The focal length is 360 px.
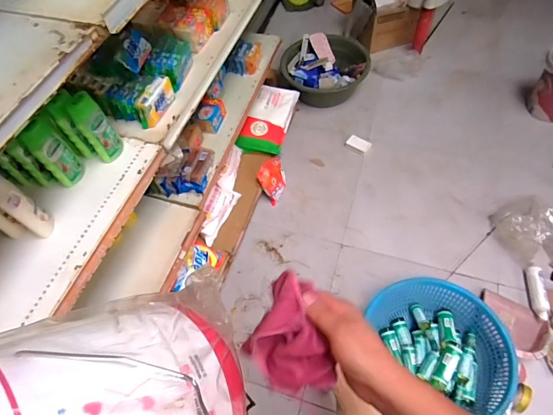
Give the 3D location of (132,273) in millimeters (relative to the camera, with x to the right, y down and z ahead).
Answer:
(-409, 188, 1029)

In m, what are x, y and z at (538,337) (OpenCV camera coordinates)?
(0.878, 0.436, 1.212)

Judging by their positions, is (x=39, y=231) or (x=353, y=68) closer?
(x=39, y=231)

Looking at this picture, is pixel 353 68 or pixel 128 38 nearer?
pixel 128 38

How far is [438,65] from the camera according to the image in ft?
5.688

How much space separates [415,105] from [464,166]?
35.6 centimetres

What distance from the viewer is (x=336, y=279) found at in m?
1.392

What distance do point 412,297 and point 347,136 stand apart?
2.486 feet

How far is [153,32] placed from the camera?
3.281 ft

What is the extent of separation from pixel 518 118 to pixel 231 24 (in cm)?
125.3

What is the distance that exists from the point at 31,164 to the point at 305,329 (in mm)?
695

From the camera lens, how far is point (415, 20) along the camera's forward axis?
1711 mm

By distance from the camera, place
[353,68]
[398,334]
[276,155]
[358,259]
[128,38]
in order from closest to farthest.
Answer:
[128,38] → [398,334] → [358,259] → [276,155] → [353,68]

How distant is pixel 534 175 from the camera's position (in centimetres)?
146.6

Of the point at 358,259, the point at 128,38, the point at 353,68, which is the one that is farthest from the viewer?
the point at 353,68

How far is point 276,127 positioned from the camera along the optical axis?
5.195ft

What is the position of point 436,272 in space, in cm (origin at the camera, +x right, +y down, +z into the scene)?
(59.7, 24.3, 134.9)

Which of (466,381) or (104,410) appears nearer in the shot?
(104,410)

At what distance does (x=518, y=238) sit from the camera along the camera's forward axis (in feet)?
4.209

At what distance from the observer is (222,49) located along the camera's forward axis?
3.459 ft

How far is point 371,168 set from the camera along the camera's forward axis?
159.6 centimetres

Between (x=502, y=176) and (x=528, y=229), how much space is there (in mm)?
250

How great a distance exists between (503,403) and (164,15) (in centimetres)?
148.1
